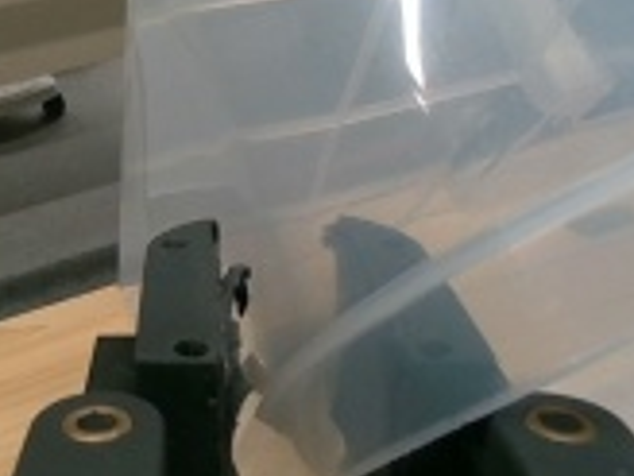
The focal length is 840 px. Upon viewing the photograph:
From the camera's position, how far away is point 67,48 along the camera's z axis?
53.39 inches

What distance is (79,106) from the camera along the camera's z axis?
76.25 inches

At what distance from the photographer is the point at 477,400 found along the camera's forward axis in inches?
3.16

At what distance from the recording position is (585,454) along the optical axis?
7.2 centimetres

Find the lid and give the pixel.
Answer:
(612, 129)

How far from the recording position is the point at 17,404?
40.4 centimetres

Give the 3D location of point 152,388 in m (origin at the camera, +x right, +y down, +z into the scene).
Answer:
(-0.016, 0.014, 0.079)

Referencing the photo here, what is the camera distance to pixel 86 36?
1.367m

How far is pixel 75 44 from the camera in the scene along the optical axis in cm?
136.1

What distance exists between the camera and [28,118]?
1881mm

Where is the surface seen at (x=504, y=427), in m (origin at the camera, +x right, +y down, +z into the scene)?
(0.016, 0.017, 0.076)
